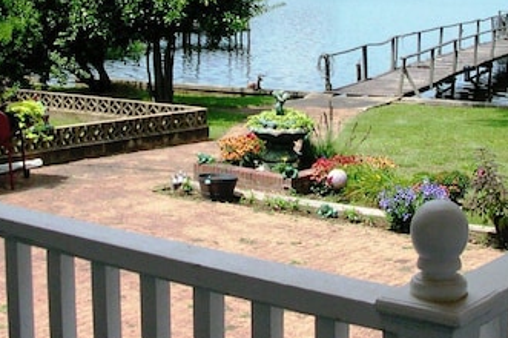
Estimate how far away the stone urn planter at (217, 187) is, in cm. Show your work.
Edges: (198, 182), (237, 182)
True size ≈ 36.7 cm
Size in pixels = 237 - 198 = 39 px
Focal length ≈ 950 px
Depth = focal length × true size / size in pixels = 950 × 36.7 / 39 = 894.0 cm
